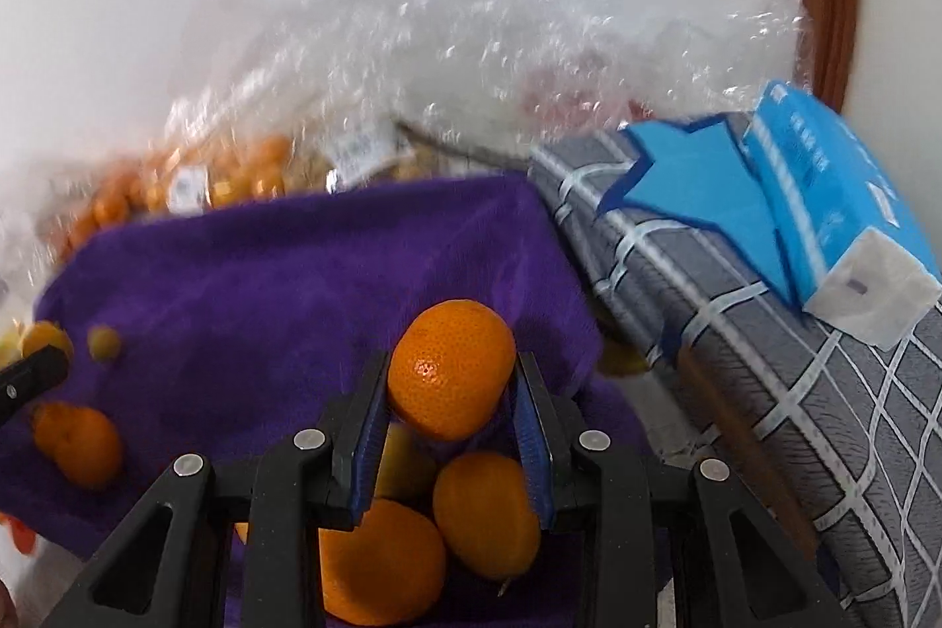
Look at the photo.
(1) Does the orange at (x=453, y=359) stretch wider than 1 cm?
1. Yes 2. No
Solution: 1
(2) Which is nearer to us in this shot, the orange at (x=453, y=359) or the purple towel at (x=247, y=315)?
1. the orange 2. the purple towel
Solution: 1
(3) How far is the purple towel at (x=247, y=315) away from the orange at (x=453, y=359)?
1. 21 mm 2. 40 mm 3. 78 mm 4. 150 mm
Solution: 4
